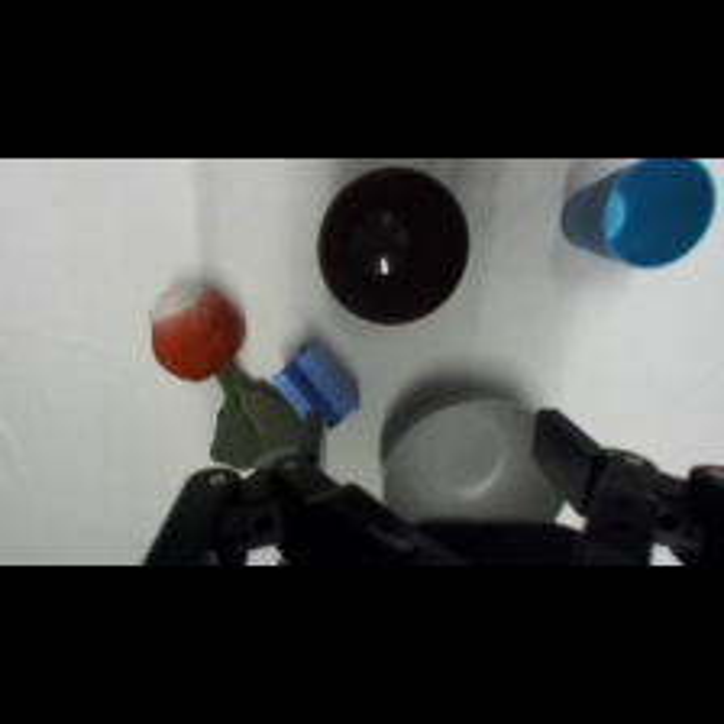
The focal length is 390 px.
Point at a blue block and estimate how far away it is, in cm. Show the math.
Location: (315, 386)
Opposite edges: (290, 358), (348, 415)
Apparent size = √((348 − 290)² + (415 − 358)²) = 81 px
True size ≈ 7.2 cm
Depth = focal length × true size / apparent size = 390 × 7.2 / 81 = 34.7 cm
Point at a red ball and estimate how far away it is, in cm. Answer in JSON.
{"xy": [198, 331], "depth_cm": 31.8}
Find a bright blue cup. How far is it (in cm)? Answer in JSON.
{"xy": [638, 211], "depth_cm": 33.9}
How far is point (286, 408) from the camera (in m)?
0.40
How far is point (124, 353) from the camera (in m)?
0.39
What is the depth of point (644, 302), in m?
0.38
